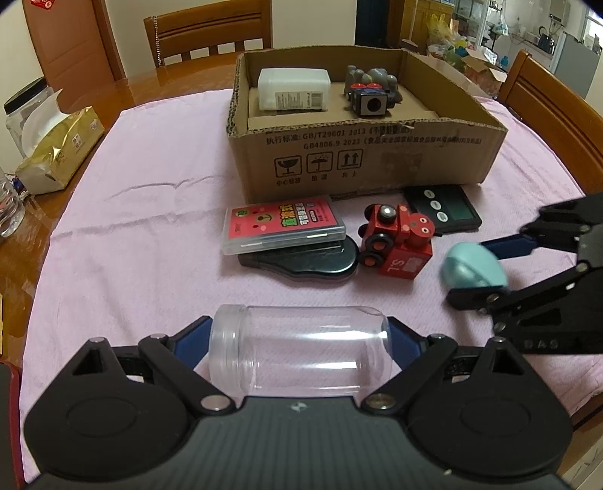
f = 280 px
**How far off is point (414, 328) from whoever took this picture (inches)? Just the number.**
6.9

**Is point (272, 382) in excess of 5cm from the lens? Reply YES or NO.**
YES

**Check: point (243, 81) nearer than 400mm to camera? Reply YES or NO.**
YES

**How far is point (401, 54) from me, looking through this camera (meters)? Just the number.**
0.328

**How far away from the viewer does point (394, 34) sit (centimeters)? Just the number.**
267.8

